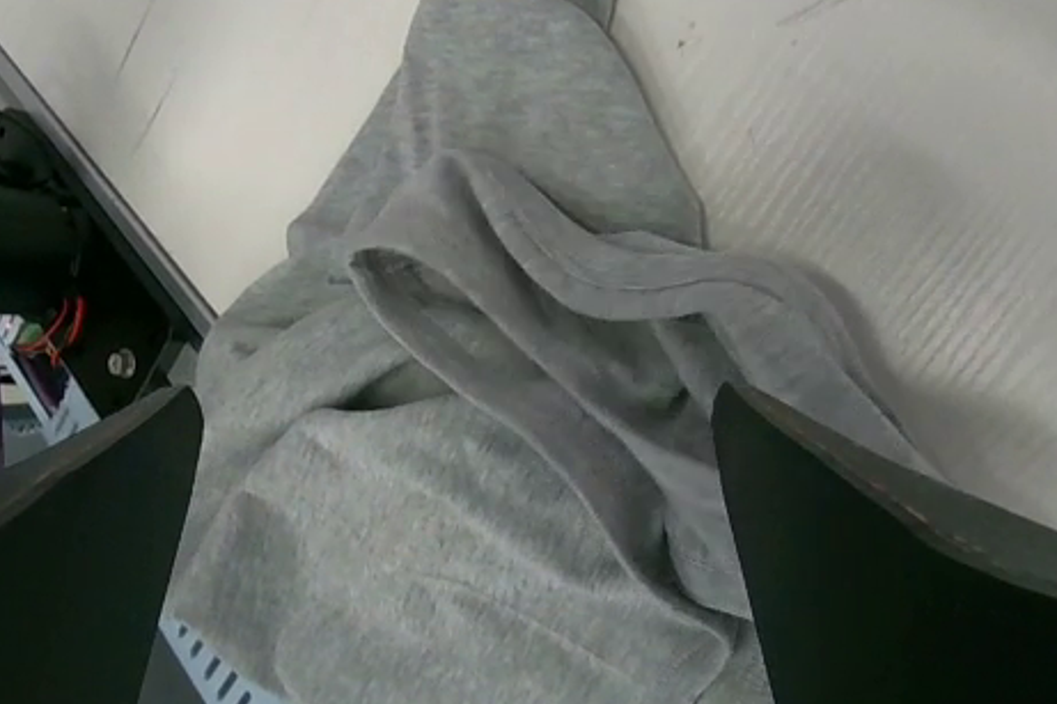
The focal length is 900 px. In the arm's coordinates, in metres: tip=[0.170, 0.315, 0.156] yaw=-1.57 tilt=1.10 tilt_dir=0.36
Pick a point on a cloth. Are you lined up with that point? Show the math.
Cloth: at (462, 546)
Spot straight below the gripper: (682, 408)
Gap right in the picture ≈ -0.074 m
Gap up in the picture ≈ -0.043 m
Picture right, in the arm's axes = (cos(yaw), sin(yaw)) = (cos(-1.57), sin(-1.57)) = (0.001, -1.000)
Picture up, in the arm's axes = (-sin(yaw), cos(yaw)) = (1.000, 0.001)
Move = gap right · picture right + gap up · picture up = -0.074 · (0.001, -1.000) + (-0.043) · (1.000, 0.001) = (-0.043, 0.074) m
Target = tip + move = (0.170, 0.315) + (-0.043, 0.074) = (0.127, 0.389) m
Distance to move = √((-0.043)² + 0.074²) = 0.086 m
Lined up (within 0.02 m)? 0.086 ≥ 0.02, so no
